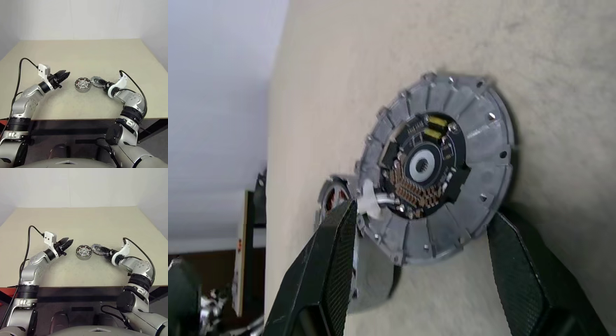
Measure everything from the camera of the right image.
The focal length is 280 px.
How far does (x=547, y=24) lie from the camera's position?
0.10 meters

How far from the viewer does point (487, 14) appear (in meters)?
0.12

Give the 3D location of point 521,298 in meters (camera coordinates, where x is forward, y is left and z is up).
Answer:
(0.073, -0.035, -0.035)

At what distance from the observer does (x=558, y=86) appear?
90 millimetres

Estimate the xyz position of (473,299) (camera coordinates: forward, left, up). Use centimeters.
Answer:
(10.9, -3.2, -5.2)

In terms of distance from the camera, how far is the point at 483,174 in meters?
0.09

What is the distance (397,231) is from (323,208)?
7.7 cm

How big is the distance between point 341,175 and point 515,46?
0.387 feet

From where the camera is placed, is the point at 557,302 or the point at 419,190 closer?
the point at 557,302

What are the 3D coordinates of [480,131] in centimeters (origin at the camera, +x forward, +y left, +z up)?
(10.1, -3.3, 1.3)

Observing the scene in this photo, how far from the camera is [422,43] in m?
0.16

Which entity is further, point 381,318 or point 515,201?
point 381,318

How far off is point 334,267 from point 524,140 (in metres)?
0.08

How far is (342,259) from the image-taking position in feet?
0.26

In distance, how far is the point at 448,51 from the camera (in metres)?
0.14

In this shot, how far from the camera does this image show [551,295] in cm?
6.3

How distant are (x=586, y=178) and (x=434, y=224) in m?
0.05

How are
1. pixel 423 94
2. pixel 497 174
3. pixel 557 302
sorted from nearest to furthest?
pixel 557 302 < pixel 497 174 < pixel 423 94

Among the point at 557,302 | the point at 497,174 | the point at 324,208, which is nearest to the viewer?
the point at 557,302

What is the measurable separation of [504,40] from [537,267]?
0.09m

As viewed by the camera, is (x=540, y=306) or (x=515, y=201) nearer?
(x=540, y=306)

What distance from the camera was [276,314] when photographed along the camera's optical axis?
0.198ft
